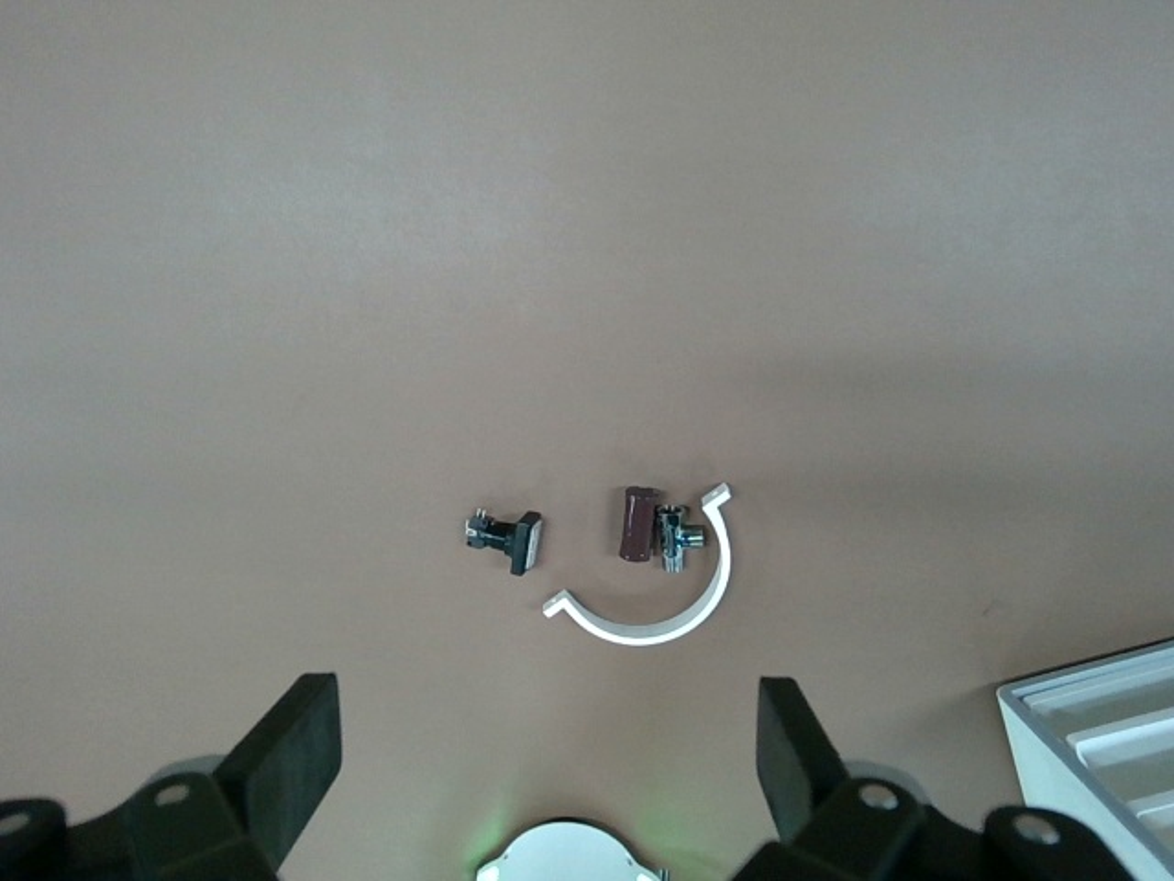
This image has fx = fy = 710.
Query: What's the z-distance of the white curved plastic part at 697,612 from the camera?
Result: 639 millimetres
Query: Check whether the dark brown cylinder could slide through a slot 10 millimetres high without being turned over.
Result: No
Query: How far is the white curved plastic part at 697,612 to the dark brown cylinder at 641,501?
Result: 118 millimetres
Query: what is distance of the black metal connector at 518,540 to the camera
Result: 618 millimetres
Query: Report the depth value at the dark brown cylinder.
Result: 610 millimetres
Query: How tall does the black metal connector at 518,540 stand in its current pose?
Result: 30 millimetres
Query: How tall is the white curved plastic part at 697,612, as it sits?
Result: 21 millimetres
